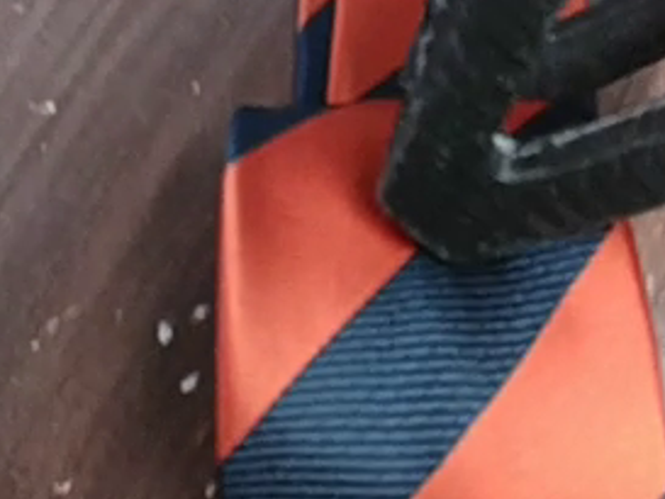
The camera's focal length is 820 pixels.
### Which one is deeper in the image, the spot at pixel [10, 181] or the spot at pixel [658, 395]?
The spot at pixel [10, 181].

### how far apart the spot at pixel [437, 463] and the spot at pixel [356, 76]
7.6 centimetres.

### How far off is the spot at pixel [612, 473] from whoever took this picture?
9.1 centimetres.

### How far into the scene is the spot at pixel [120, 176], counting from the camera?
15.4 centimetres.

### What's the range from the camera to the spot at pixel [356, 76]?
14.2 centimetres.

